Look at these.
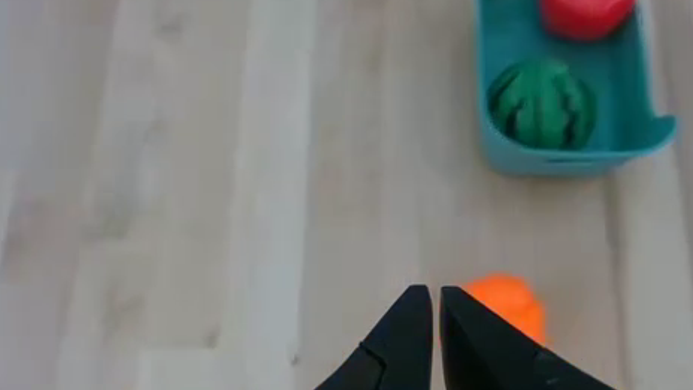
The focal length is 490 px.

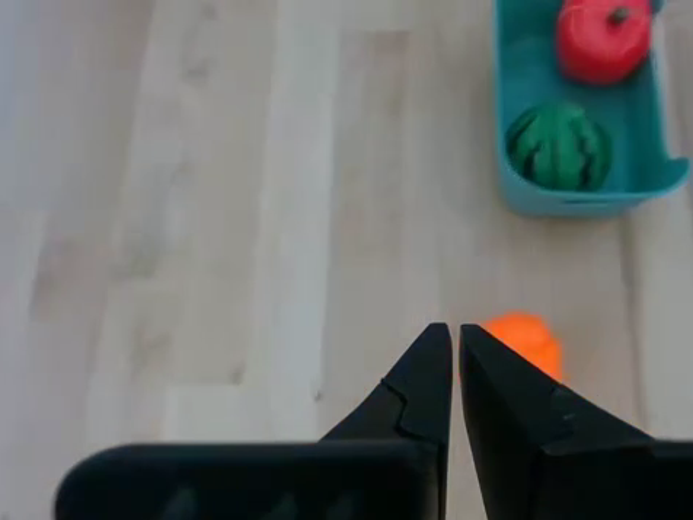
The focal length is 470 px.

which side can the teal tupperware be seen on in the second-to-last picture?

Right.

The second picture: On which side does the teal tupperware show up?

Right.

